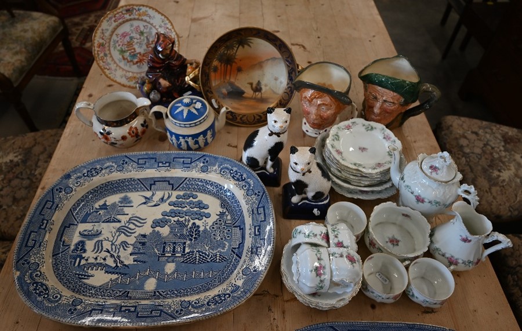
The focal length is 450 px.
Query: Does a 9 cm opening suffice to grasp the pink floral plate at pixel (128, 42) across its width?
Result: no
Query: width check, the cat figurine on blue base at pixel (268, 146) vs 10 cm: is it wider
Result: no
Query: What's the camera's distance to the white floral teapot?
Result: 81 cm
Query: the camel desert scene plate at pixel (248, 75), width
Result: 22 cm
